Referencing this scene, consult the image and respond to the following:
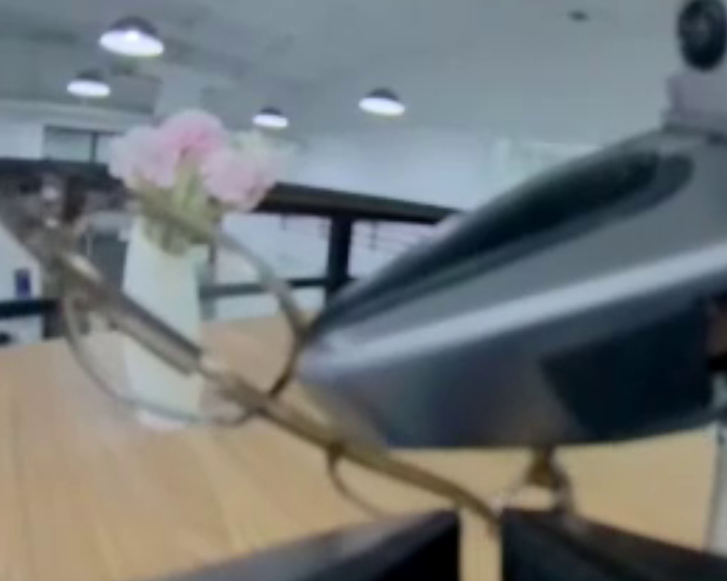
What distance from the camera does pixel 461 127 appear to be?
17.890 ft

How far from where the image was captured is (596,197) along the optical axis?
100 mm

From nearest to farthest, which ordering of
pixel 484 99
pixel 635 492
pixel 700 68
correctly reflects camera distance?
pixel 700 68 → pixel 635 492 → pixel 484 99

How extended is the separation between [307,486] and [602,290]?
0.344 meters

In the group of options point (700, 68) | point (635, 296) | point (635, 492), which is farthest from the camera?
point (635, 492)

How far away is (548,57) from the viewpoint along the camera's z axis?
4304mm

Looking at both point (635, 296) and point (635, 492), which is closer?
point (635, 296)

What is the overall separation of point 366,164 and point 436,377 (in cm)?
624.4

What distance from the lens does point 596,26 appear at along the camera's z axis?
12.430 feet

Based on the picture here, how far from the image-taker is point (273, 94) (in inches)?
235.71

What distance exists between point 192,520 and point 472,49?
5735 mm

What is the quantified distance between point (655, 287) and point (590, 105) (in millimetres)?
5581

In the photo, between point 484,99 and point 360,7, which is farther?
point 484,99

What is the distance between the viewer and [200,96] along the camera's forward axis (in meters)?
5.739

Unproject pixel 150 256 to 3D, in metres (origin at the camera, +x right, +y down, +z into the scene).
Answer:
(-0.193, -0.030, 0.382)

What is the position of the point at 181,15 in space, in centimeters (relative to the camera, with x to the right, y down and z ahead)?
(-218.7, -303.5, 435.6)

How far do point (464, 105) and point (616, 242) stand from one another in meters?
5.860

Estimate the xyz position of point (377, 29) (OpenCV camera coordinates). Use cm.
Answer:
(3.8, -307.6, 462.0)

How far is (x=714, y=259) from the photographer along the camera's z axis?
0.050m

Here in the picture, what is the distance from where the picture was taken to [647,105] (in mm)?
4084

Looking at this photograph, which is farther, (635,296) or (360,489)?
(360,489)

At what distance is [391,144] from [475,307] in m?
6.187

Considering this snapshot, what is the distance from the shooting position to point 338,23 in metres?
4.557
